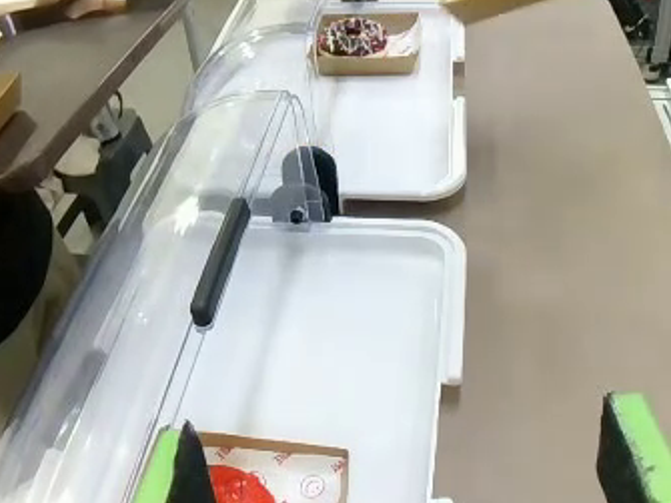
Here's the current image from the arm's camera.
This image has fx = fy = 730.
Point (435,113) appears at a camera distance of 0.831 meters.
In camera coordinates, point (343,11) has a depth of 1.007 meters.
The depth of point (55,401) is 0.388 meters.
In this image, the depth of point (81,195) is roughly 1.692 meters.
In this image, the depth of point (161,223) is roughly 0.463 meters.
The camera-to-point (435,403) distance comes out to 0.533 meters.
